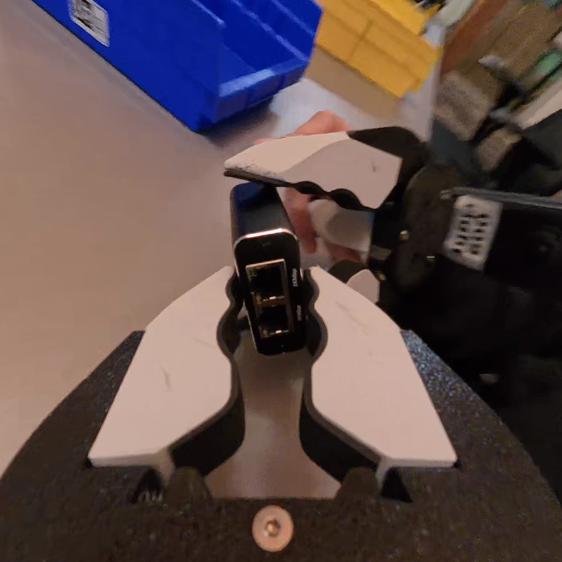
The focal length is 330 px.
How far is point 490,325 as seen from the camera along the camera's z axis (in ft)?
1.05

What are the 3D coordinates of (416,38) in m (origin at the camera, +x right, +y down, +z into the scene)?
(0.239, -0.426, 0.624)

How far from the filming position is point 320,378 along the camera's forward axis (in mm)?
77

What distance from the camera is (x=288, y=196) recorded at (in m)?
0.23

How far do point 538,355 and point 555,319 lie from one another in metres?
0.04

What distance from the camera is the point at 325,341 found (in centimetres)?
9.2

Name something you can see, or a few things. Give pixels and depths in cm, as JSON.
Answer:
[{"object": "switch", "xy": [271, 306], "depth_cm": 11.9}, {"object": "counter", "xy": [7, 246], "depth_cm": 20.3}]

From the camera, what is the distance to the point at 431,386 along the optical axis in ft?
0.25

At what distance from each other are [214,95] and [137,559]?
0.33 meters

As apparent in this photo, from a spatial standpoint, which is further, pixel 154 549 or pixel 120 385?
pixel 120 385

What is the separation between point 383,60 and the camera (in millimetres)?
662

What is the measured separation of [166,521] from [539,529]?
0.190ft

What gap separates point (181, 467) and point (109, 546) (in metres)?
0.02

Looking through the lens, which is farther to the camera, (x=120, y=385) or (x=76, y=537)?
(x=120, y=385)

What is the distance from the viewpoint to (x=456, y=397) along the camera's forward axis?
0.07 meters

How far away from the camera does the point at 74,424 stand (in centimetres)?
6.5

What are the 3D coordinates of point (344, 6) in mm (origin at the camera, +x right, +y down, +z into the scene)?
(109, -469, 607)
